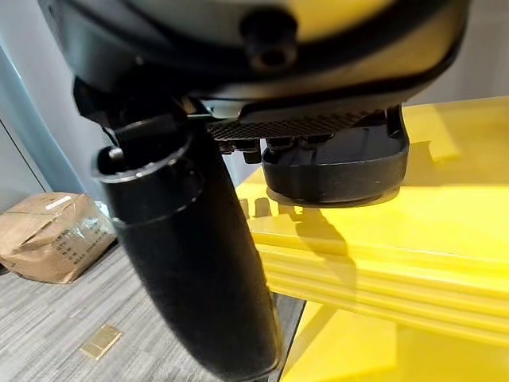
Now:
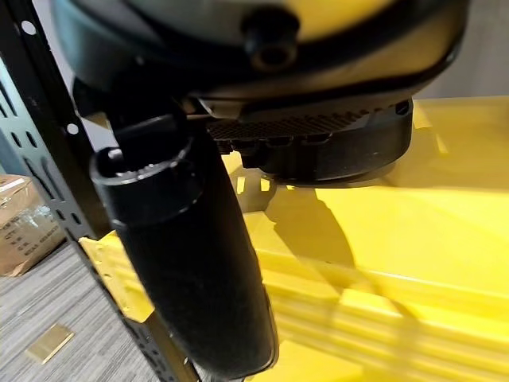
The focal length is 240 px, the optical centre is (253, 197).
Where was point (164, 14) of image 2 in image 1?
on the gripper
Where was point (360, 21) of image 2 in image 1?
on the gripper
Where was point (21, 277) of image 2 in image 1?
[71, 284]
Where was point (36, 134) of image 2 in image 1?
hidden
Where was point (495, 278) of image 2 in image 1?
[484, 248]
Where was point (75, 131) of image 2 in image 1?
hidden
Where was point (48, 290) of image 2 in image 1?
[96, 295]
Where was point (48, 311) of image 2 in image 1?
[98, 313]
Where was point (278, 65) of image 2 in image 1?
on the gripper
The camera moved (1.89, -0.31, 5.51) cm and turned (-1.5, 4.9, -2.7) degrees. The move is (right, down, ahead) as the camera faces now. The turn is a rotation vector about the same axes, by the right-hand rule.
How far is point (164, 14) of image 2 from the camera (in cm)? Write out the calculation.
Match in image 1: it moves with the camera, so can't triangulate
Estimated depth ≈ 4.6 cm
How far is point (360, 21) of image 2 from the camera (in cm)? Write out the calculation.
Match in image 1: it moves with the camera, so can't triangulate
Estimated depth ≈ 4.5 cm
